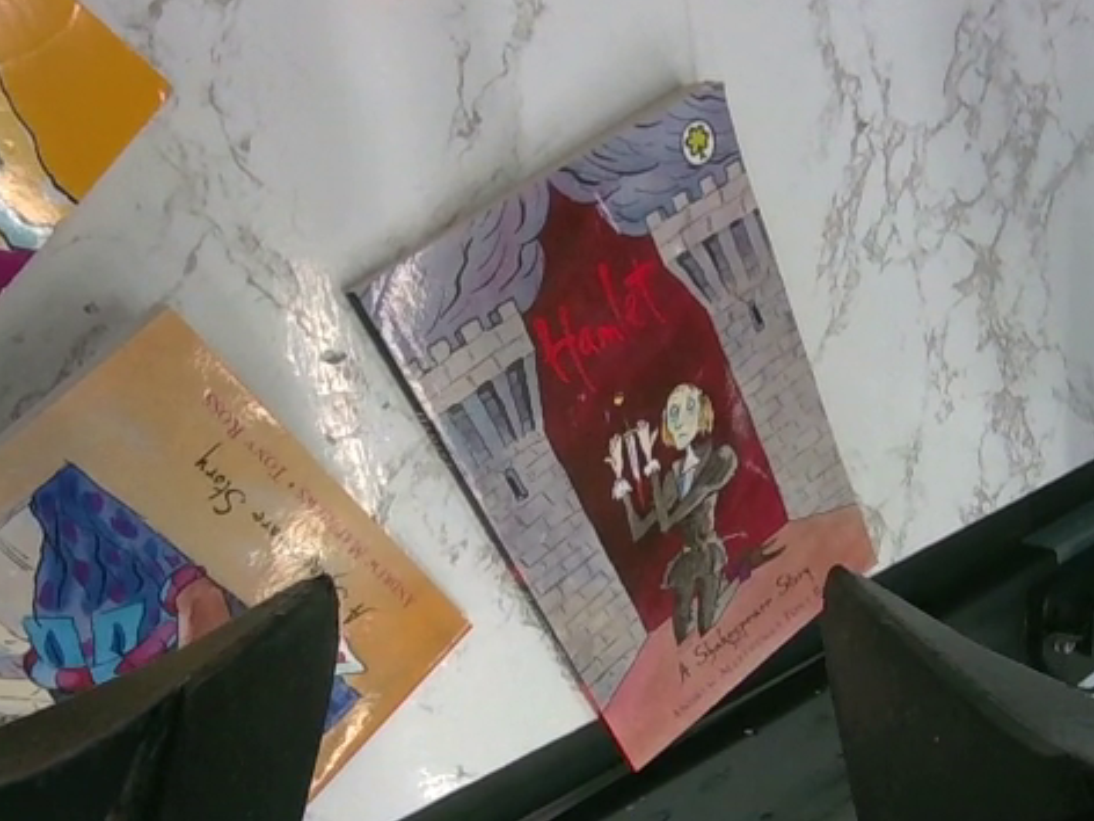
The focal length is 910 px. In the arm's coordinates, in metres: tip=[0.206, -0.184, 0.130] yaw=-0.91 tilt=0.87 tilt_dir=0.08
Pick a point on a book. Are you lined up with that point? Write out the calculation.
Book: at (592, 339)
Spot straight below the gripper: (342, 479)
Offset right in the image ≈ 0.077 m
Offset up in the image ≈ 0.037 m
Image right, in the arm's axes = (cos(yaw), sin(yaw)) = (cos(-0.91), sin(-0.91)) = (0.614, -0.790)
Image up, in the arm's axes = (-sin(yaw), cos(yaw)) = (0.790, 0.614)
Move = offset right * image right + offset up * image up = 0.077 * (0.614, -0.790) + 0.037 * (0.790, 0.614) = (0.077, -0.038) m
New position = tip + move = (0.206, -0.184) + (0.077, -0.038) = (0.283, -0.222) m
Distance to move = sqrt(0.077^2 + (-0.038)^2) = 0.086 m
Lined up (within 0.02 m)? 0.086 >= 0.02, so no
